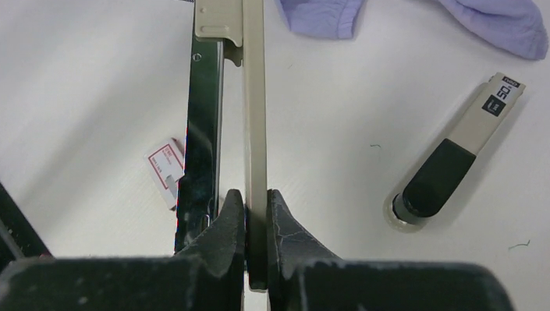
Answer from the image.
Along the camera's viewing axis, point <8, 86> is 17.4 inches out.
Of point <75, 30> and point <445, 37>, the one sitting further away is point <75, 30>.
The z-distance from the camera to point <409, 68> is 13.0 inches.
